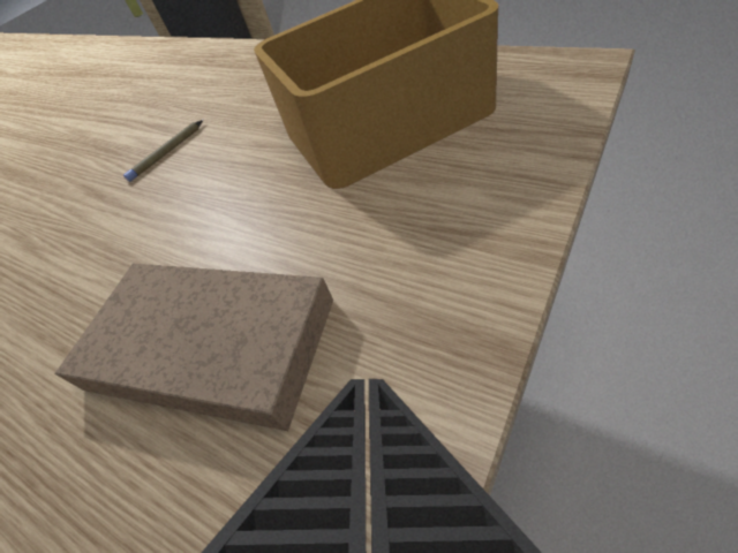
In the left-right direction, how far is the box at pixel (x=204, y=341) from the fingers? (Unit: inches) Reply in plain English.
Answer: Measured left/right from the fingertips, the box at pixel (x=204, y=341) sits 3.3 in to the left.
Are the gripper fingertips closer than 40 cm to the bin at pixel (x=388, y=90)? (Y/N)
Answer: Y.
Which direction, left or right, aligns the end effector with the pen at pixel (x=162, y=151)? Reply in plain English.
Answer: To reach the pen at pixel (x=162, y=151), the hand has to go left.
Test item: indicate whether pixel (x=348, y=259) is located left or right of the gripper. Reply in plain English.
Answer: For alignment with pixel (x=348, y=259), the direction of travel is left.
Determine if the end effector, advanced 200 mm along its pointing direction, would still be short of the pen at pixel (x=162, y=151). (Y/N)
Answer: Y.
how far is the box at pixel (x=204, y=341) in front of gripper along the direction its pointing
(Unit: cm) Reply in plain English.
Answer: Moving straight along its axis, the tool tip reaches the level of the box at pixel (x=204, y=341) after 10.9 cm.
